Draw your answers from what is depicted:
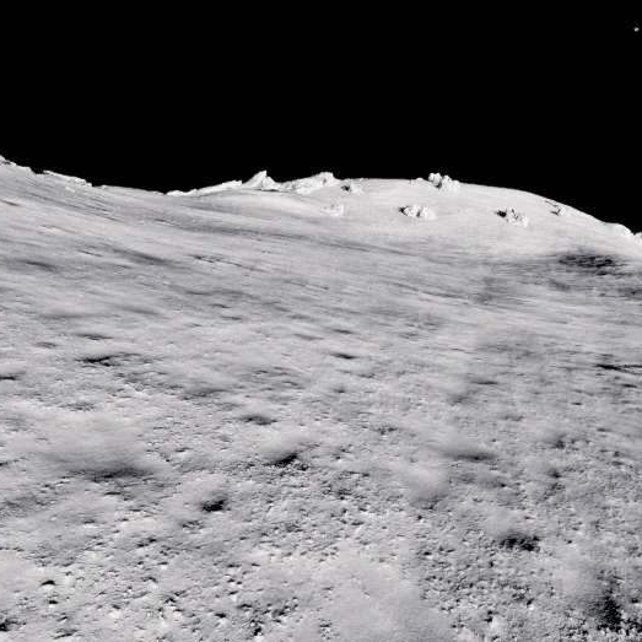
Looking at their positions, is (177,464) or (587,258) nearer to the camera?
(177,464)

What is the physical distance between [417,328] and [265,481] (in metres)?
10.4

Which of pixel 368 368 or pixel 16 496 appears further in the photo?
pixel 368 368

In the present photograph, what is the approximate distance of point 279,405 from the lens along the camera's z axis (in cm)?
745

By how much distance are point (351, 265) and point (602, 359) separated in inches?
560

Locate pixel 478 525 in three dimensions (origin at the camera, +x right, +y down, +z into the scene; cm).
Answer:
(213, 276, 555)

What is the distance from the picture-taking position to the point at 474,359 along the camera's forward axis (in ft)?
42.1

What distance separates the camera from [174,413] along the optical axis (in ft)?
21.3

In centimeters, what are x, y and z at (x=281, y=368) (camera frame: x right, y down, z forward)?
(-89, 105, 895)

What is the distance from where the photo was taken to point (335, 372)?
9427 mm

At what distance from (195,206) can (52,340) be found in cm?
4546

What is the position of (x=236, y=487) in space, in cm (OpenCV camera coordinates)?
(-110, 215, 526)

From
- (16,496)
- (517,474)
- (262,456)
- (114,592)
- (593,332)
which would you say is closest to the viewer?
(114,592)

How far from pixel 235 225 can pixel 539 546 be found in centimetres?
3300

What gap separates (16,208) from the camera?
1822 centimetres

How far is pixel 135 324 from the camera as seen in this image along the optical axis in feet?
30.5

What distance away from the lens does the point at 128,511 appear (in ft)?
14.9

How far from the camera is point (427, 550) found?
498 centimetres

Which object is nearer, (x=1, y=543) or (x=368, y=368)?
(x=1, y=543)

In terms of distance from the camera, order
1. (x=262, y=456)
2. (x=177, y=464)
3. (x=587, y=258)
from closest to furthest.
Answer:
(x=177, y=464)
(x=262, y=456)
(x=587, y=258)

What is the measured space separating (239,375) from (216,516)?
12.1ft

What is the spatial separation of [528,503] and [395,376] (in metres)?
4.27

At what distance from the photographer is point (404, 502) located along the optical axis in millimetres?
5716
